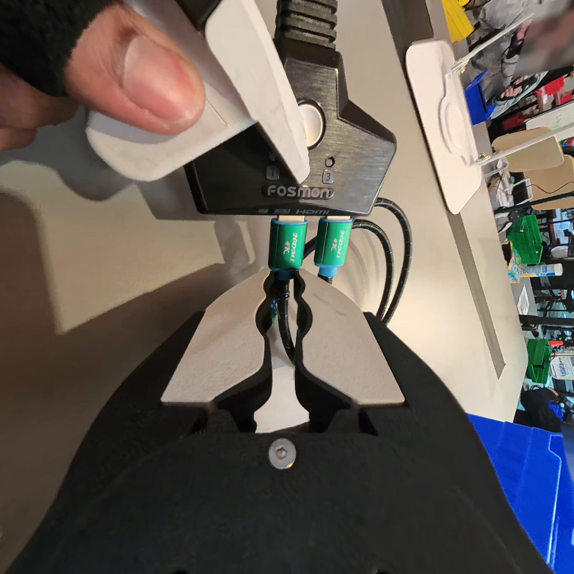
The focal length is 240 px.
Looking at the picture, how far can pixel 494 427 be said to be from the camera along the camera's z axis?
0.314 m

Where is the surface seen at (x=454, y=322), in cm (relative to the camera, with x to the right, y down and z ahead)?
(24.9, 5.3, 35.9)

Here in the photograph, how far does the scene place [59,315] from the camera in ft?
0.377

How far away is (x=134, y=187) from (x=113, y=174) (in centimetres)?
1.1

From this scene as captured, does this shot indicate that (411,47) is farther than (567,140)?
No

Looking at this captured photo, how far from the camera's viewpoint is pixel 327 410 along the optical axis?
70 millimetres

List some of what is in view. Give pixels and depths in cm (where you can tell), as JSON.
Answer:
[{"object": "black braided cable", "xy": [283, 314]}, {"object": "green plug", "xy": [287, 242], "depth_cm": 11.9}, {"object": "black switch box", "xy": [351, 174], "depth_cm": 11.4}, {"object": "white tray", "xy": [435, 118], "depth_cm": 33.5}]

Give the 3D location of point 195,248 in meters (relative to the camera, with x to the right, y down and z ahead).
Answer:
(-0.058, -0.024, 0.152)

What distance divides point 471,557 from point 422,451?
0.017 m

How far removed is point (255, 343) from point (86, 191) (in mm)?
121

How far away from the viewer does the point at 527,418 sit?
1.579 m

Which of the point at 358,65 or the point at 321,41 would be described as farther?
the point at 358,65

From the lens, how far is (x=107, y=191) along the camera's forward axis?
0.417 ft

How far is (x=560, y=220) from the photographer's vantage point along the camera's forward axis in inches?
108.19

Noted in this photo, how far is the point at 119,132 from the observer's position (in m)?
0.070

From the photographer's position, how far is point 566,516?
1.099 feet

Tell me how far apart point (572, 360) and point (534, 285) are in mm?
1686

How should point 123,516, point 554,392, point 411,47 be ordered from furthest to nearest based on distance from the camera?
point 554,392, point 411,47, point 123,516
